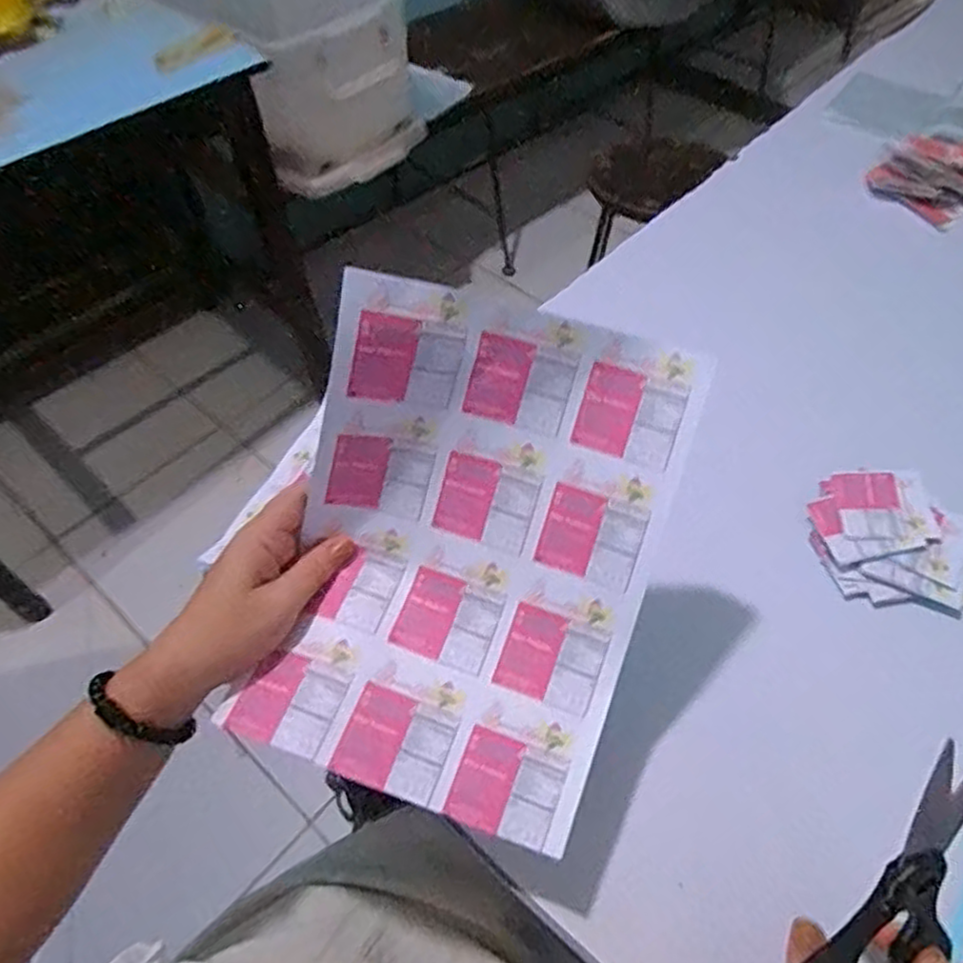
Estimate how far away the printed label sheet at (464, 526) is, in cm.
39.3
